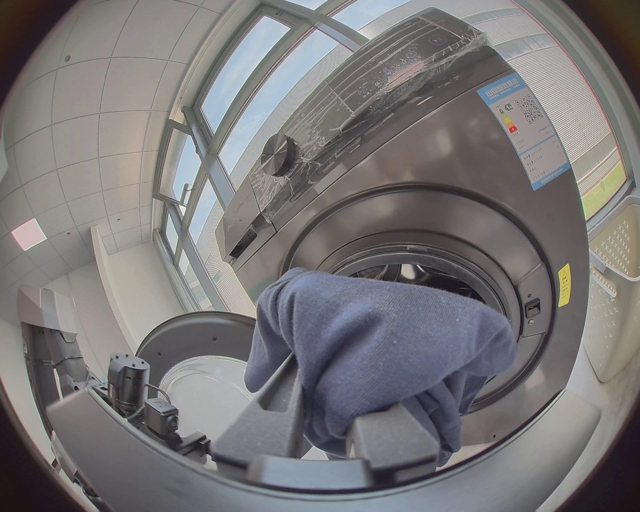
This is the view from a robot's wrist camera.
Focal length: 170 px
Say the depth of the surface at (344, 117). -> 15.3 cm
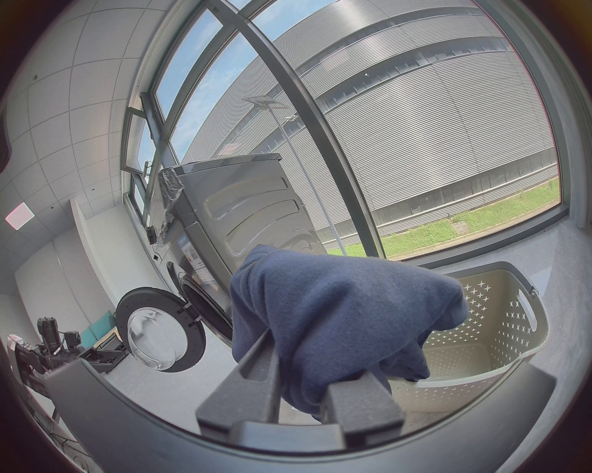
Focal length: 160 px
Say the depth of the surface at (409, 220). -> 73.7 cm
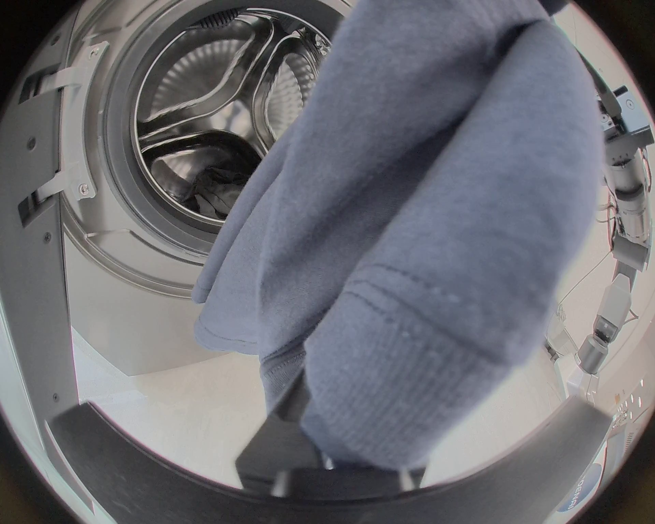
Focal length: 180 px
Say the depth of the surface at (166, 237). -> 14.1 cm
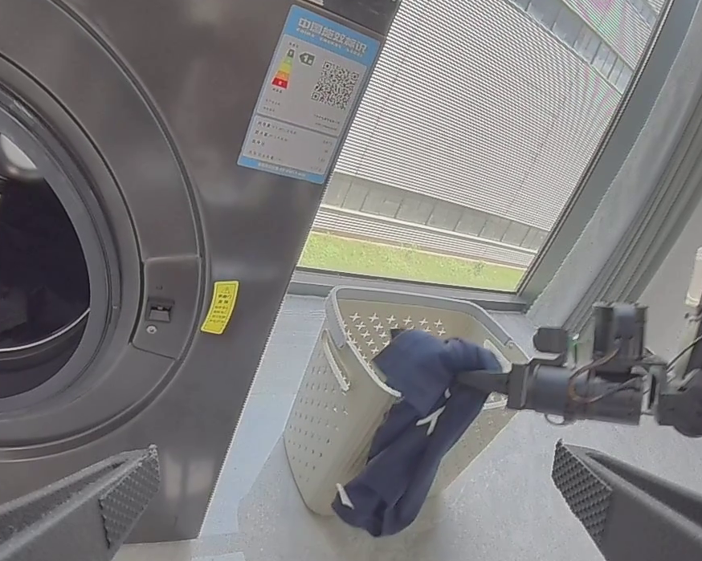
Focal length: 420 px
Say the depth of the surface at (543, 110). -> 138.5 cm
